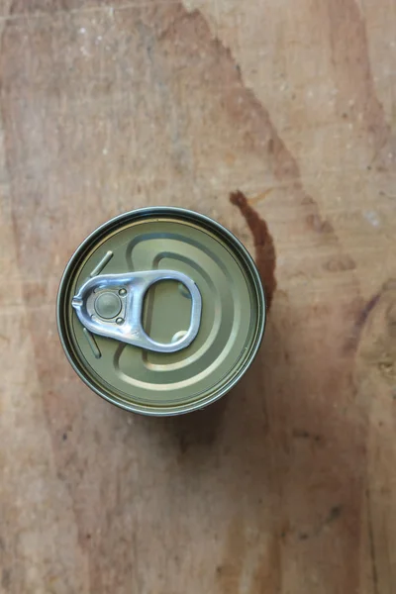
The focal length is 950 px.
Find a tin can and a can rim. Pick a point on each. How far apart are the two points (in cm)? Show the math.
Tin can: pixel (160, 310), depth: about 26.9 cm
Can rim: pixel (151, 214), depth: about 26.7 cm
Gap across the image: about 2.7 cm
Depth gap = 26.9 - 26.7 = 0.2 cm
Straight-line distance = sqrt(gap across the image^2 + depth gap^2) = sqrt(2.7^2 + 0.2^2) = 2.7 cm
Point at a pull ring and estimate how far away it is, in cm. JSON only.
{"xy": [126, 308], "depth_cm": 26.7}
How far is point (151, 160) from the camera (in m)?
0.30
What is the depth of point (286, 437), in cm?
30.0
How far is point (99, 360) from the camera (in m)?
0.27
